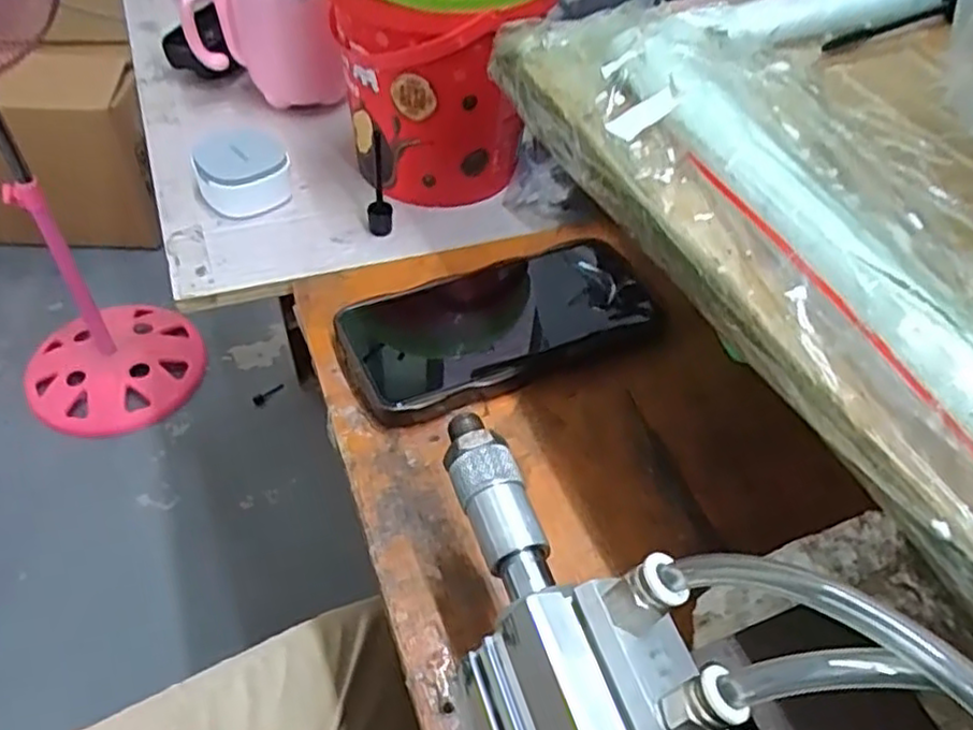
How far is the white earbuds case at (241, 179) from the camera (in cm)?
45.9
